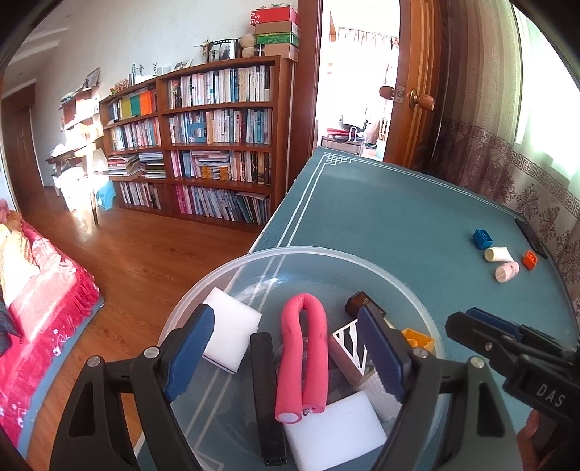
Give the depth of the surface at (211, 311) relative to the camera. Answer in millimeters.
About 110 mm
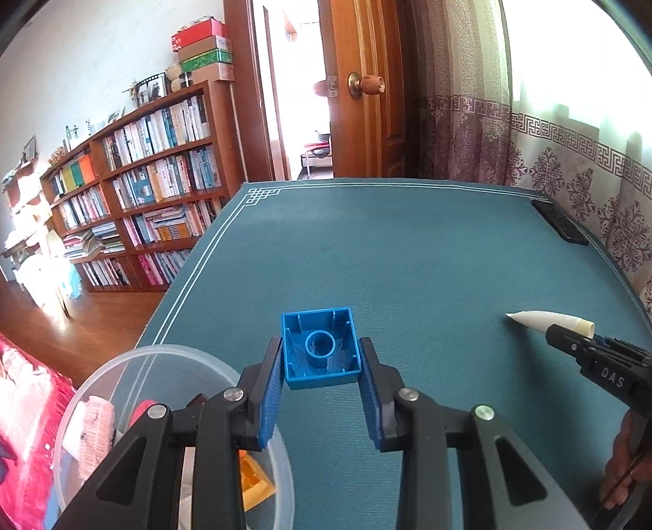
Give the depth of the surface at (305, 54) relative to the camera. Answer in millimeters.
About 2466 mm
